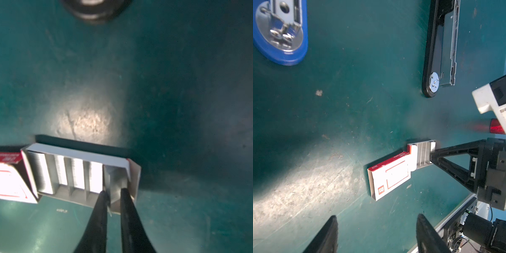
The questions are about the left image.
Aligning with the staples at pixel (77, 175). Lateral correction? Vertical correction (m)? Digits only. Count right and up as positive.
[-0.022, +0.008]
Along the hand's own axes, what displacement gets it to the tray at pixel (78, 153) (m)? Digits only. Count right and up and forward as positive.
[-0.020, +0.025, +0.012]
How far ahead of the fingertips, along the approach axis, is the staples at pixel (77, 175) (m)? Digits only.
0.010
